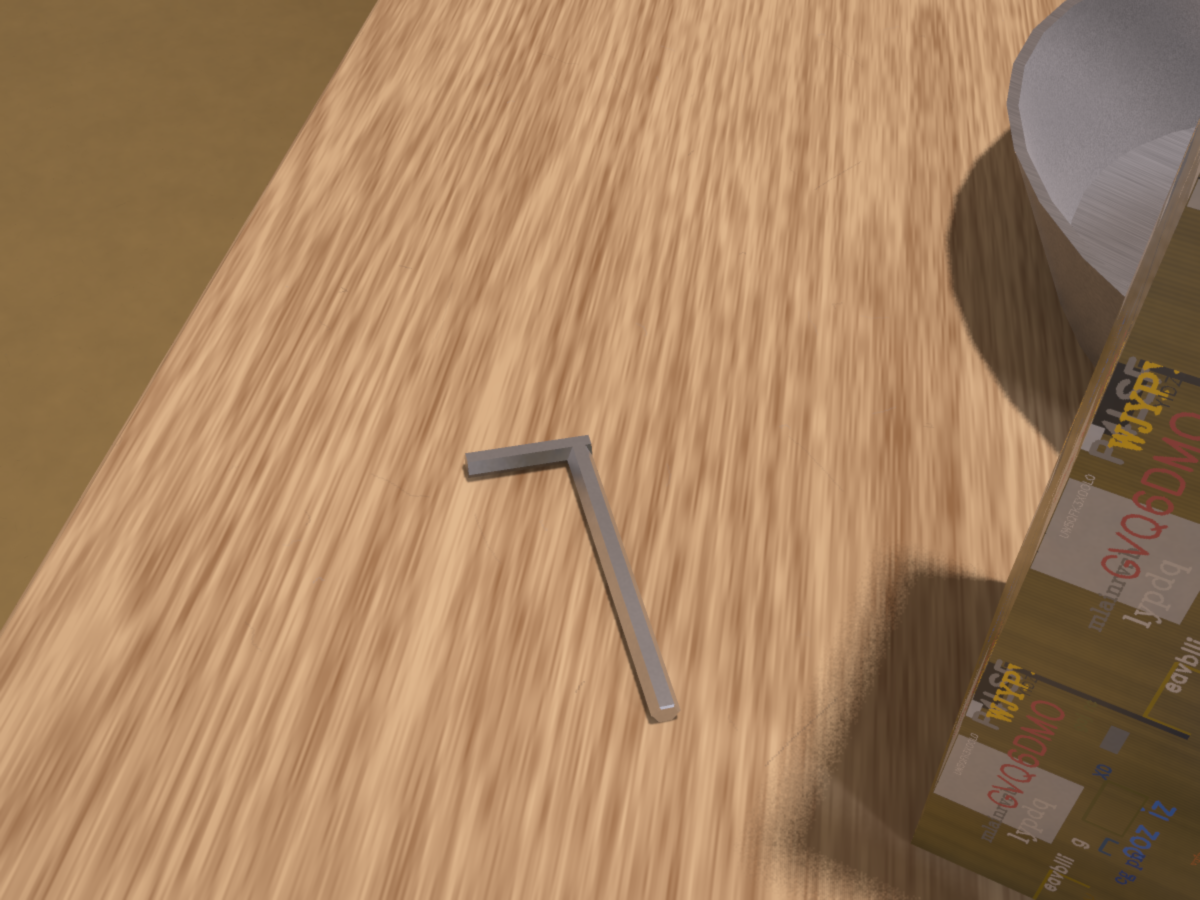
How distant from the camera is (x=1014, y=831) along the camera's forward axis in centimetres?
21.9

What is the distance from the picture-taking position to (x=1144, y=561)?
0.170 m

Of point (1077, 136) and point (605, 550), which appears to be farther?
point (1077, 136)

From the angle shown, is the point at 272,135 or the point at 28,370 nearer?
the point at 28,370

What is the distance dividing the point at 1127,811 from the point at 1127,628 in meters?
0.040

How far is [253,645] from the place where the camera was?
10.22 inches

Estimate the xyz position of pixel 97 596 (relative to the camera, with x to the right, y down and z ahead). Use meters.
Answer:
(-0.101, 0.029, 0.266)

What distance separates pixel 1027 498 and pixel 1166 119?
167 millimetres

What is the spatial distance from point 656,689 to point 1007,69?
0.901 ft

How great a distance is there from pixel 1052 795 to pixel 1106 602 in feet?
0.151

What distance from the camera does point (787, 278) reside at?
1.143 ft

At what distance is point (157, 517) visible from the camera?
0.924 feet

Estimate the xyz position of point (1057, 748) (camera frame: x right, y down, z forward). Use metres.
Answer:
(0.069, 0.045, 0.201)

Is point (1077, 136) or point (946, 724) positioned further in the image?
point (1077, 136)

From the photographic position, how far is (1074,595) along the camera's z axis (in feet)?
0.589

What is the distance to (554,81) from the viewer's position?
41.3 cm

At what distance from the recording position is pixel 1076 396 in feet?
1.052
